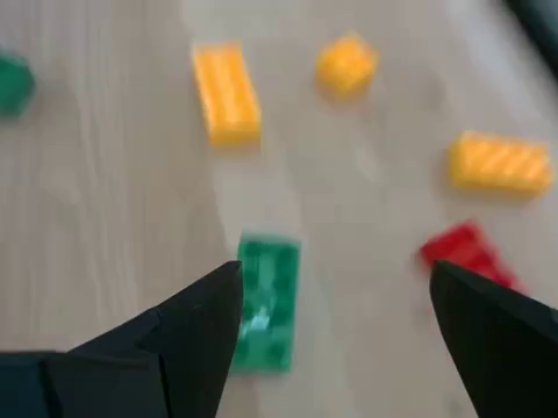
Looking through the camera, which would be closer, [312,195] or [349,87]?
[312,195]

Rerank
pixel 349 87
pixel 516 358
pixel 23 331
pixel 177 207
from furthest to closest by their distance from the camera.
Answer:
1. pixel 349 87
2. pixel 177 207
3. pixel 23 331
4. pixel 516 358

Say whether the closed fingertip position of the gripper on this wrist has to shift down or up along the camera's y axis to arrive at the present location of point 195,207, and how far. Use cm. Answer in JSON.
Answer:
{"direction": "up", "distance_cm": 2.0}

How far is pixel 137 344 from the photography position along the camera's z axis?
0.203ft

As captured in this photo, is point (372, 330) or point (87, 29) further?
point (87, 29)

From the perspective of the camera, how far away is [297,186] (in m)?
0.220

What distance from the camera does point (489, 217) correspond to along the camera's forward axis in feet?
0.751

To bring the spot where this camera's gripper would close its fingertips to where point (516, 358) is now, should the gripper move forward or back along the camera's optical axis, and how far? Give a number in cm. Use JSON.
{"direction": "back", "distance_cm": 4.1}

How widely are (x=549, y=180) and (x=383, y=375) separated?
159mm

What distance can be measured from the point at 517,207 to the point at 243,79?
191 millimetres

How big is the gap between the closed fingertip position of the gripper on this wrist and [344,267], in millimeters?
97

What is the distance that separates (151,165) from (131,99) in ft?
0.160

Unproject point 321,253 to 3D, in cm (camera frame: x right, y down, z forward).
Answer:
(2.3, 2.4, 20.4)

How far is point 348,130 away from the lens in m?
0.244

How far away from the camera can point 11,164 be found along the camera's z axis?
0.203m

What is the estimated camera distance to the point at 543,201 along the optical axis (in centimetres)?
24.0

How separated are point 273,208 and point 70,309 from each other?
0.109 metres

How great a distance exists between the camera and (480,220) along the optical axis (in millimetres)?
227

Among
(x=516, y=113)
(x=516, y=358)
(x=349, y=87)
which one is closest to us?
(x=516, y=358)

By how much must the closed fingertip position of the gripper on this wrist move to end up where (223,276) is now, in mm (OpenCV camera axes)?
(-30, -3, -15)

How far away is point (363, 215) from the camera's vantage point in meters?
0.218

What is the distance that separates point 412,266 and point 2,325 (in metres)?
0.200

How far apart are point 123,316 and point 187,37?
186mm

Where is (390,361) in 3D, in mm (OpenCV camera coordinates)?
(55, 76, 183)

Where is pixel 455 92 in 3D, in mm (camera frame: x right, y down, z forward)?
(131, -87, 274)

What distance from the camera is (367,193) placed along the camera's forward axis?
0.225 meters
